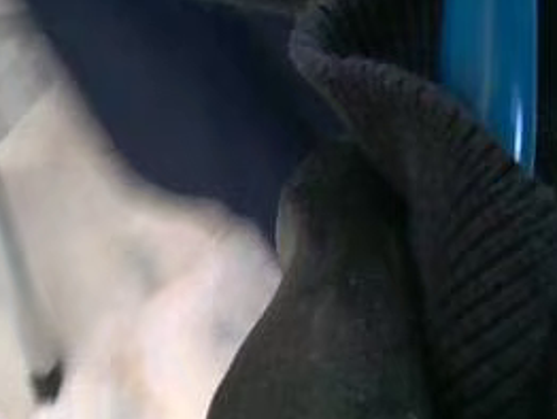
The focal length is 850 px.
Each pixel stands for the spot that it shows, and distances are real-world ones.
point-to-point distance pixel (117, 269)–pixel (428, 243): 89 centimetres
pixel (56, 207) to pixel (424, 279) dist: 97 centimetres
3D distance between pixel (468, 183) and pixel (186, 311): 84 centimetres
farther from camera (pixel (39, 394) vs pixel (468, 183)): pixel (39, 394)
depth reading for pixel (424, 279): 6 centimetres
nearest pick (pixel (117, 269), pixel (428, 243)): pixel (428, 243)
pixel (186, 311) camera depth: 88 centimetres
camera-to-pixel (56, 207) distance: 100 centimetres
